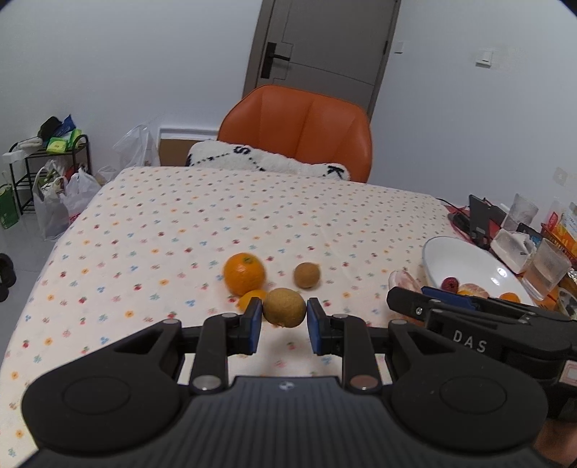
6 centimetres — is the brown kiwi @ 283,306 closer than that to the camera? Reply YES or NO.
NO

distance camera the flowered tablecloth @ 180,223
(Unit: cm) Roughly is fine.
Approximately 31 centimetres.

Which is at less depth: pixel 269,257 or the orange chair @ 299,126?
Going with pixel 269,257.

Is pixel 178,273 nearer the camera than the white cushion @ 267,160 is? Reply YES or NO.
YES

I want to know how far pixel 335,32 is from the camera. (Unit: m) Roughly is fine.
Its depth is about 1.28 metres.

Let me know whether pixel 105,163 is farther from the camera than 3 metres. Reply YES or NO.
NO

